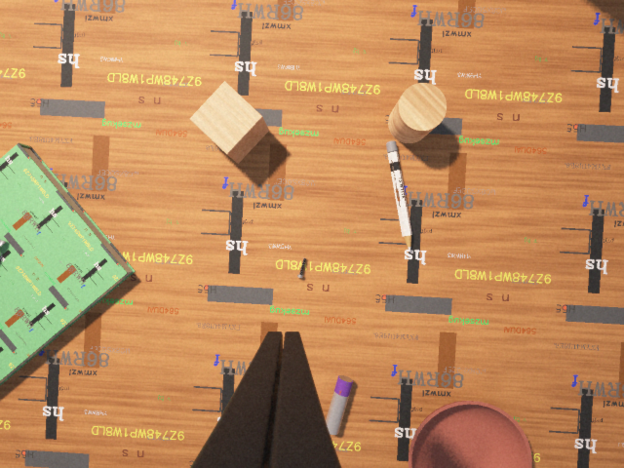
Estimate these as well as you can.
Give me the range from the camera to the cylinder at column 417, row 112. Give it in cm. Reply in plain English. 29.7cm from the camera.
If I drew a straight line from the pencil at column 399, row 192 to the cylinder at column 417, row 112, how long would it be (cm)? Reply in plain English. Estimated: 7.1cm.
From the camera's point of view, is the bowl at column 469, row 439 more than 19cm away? Yes.
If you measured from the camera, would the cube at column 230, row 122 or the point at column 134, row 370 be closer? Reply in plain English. That would be the cube at column 230, row 122.
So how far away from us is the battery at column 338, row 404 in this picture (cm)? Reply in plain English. Approximately 33.1cm.
